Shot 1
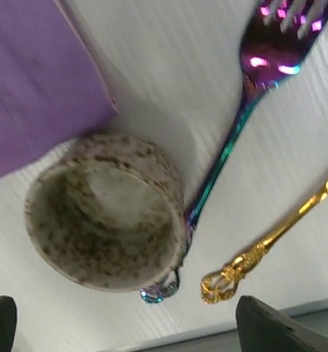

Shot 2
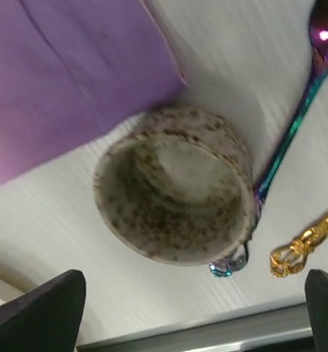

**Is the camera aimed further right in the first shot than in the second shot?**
yes

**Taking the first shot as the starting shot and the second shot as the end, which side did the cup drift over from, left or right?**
left

